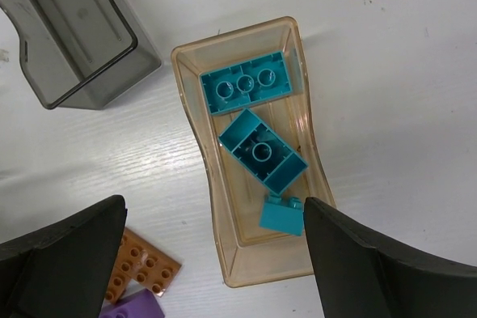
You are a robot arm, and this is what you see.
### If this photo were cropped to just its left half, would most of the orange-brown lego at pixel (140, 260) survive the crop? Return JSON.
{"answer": "yes"}

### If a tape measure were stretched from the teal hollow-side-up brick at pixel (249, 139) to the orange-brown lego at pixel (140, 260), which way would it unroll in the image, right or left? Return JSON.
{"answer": "left"}

